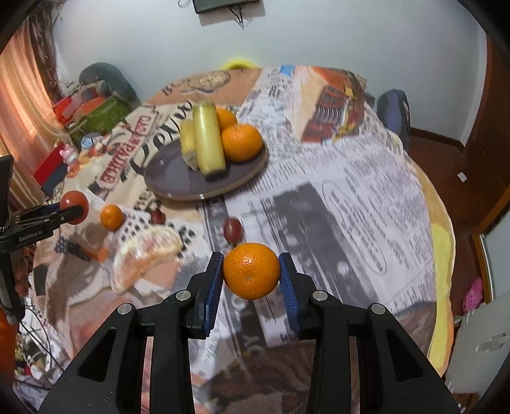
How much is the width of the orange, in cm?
Looks like 3.5 cm.

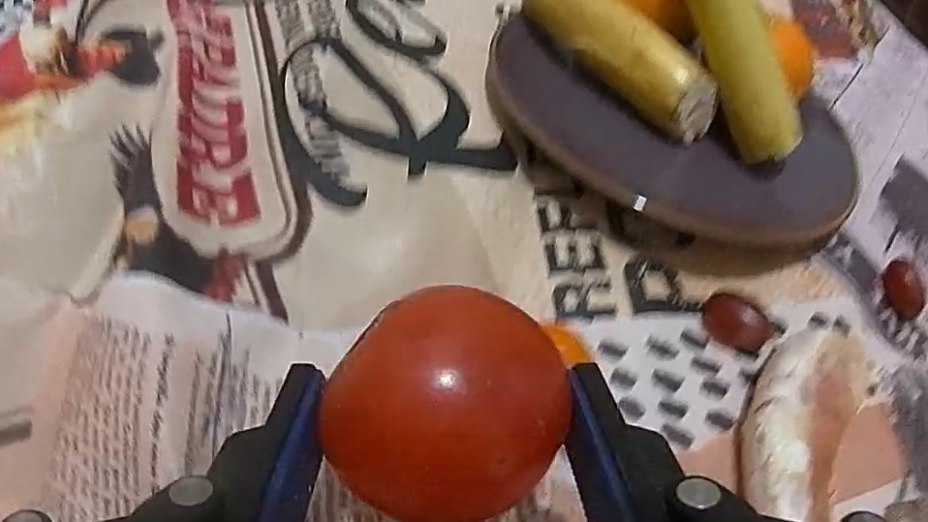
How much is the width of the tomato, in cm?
Looks like 4.3 cm.

